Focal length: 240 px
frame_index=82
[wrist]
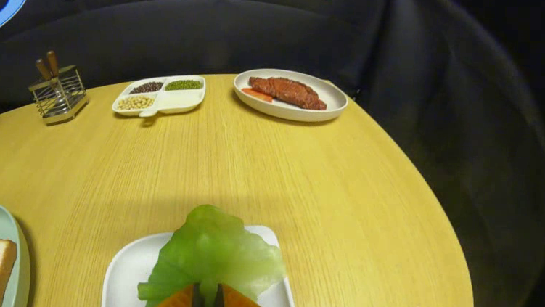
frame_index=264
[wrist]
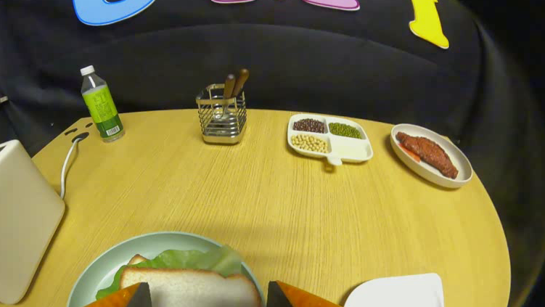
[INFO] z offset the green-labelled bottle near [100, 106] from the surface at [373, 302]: 0.228 meters
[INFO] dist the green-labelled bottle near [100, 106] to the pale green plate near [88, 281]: 0.418 meters
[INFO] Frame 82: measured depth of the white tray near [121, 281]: 0.125 meters
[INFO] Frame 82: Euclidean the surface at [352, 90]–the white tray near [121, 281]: 0.794 meters
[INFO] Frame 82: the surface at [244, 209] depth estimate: 0.213 meters
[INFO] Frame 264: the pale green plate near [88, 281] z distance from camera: 0.150 meters
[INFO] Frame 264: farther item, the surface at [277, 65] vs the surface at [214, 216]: The surface at [277, 65]
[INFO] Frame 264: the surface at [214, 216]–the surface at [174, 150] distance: 0.205 meters
